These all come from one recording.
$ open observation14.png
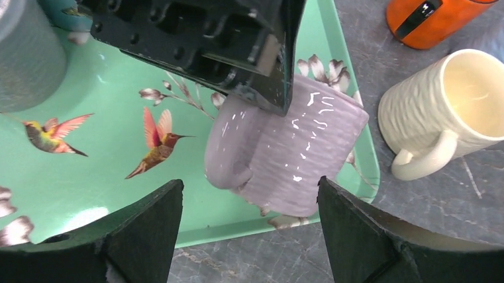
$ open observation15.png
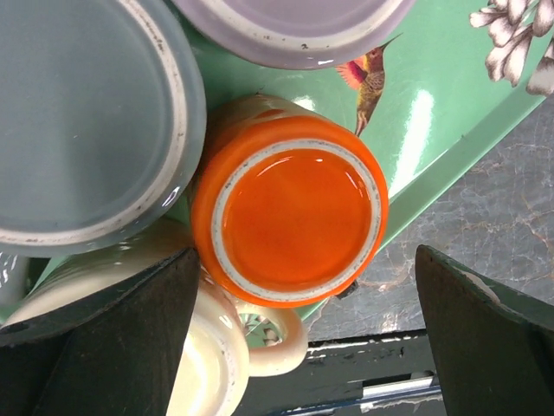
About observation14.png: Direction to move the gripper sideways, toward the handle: right.
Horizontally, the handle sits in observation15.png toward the left.
